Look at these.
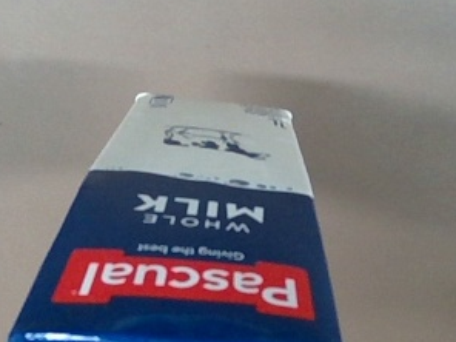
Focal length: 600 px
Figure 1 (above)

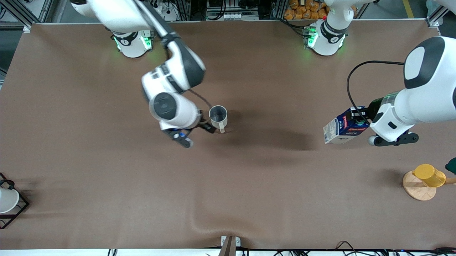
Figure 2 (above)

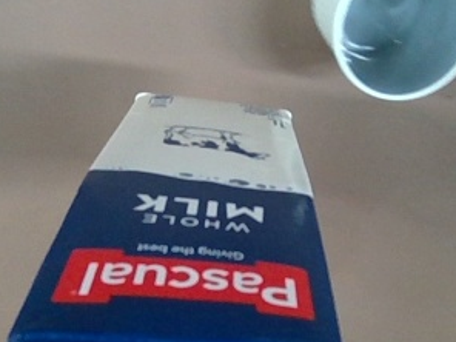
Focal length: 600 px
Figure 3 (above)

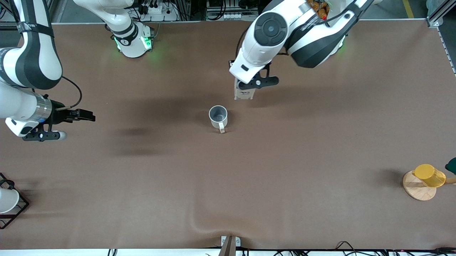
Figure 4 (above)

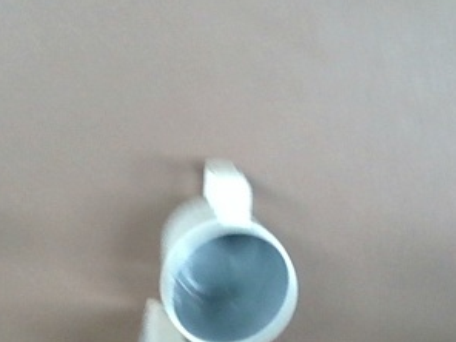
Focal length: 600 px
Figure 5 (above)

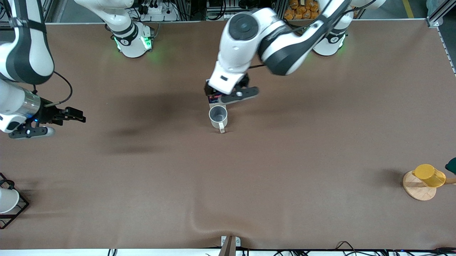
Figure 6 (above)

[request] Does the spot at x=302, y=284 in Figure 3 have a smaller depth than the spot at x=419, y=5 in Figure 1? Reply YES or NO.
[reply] YES.
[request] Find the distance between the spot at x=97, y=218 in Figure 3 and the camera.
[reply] 15.1 cm.
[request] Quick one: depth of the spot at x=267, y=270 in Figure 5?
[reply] 42.4 cm.
